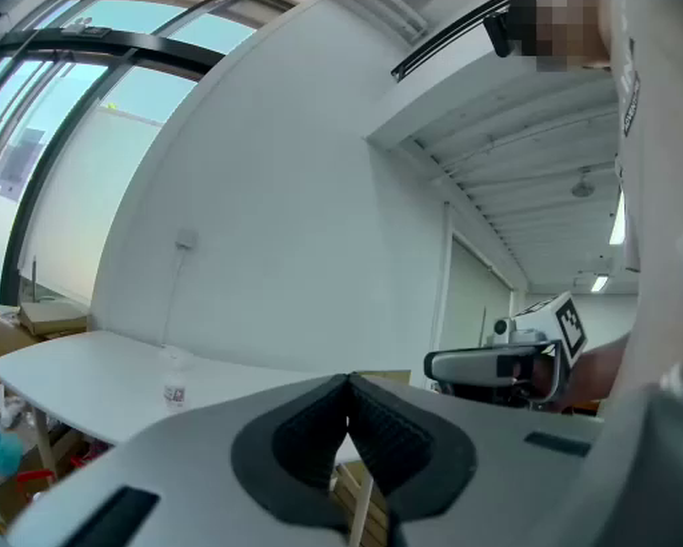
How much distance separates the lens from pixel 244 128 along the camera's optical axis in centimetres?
92.6

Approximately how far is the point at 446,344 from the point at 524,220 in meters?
1.852

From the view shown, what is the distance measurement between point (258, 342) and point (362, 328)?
0.633 meters

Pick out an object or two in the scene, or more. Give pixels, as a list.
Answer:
- container (172,395)

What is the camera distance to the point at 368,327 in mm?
1278

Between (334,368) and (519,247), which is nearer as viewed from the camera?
(334,368)

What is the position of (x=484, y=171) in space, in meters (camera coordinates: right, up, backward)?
(1.362, 0.989, -1.560)

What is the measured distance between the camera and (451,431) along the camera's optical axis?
47mm

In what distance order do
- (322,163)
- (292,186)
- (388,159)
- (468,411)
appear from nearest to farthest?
(468,411) < (292,186) < (322,163) < (388,159)

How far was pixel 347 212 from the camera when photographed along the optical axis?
1.241m

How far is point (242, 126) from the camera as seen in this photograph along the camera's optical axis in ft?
3.015

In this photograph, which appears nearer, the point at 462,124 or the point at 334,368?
the point at 334,368

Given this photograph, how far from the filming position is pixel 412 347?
59.04 inches

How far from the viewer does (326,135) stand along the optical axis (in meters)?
1.187

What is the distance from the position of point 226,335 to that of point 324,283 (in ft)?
1.899

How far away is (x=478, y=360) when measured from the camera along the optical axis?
14.3cm

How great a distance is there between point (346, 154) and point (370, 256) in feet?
2.378

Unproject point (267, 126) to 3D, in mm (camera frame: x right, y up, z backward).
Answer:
(-434, 859, -991)
